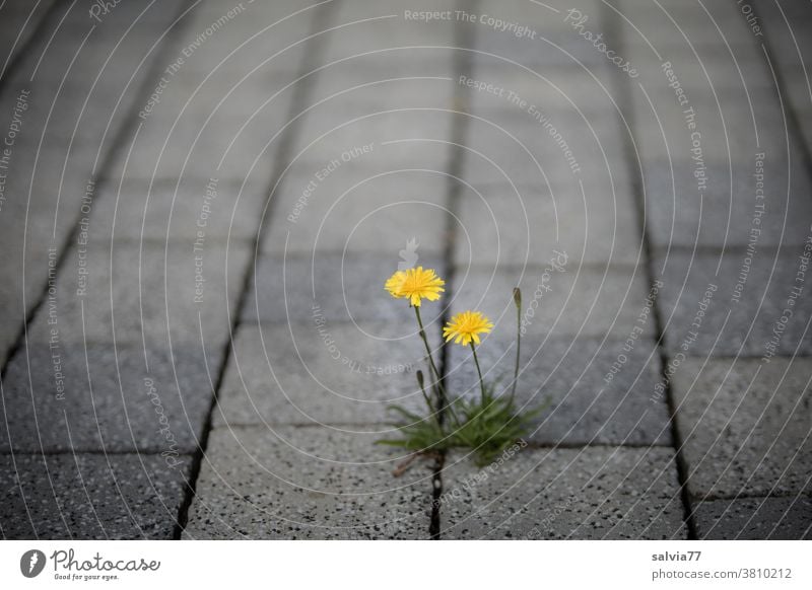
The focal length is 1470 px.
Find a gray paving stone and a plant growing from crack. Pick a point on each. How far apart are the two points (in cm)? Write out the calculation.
Gray paving stone: pixel (306, 489), depth ≈ 87.0 cm
Plant growing from crack: pixel (459, 413), depth ≈ 90.0 cm
Gap in the image plane ≈ 10.1 cm
Depth gap = 90.0 − 87.0 = 3.0 cm
Straight-line distance = √(gap in the image plane² + depth gap²) = √(10.1² + 3.0²) = 10.5 cm
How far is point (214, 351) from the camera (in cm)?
97.2
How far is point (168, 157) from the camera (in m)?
1.161
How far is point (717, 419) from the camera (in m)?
0.900
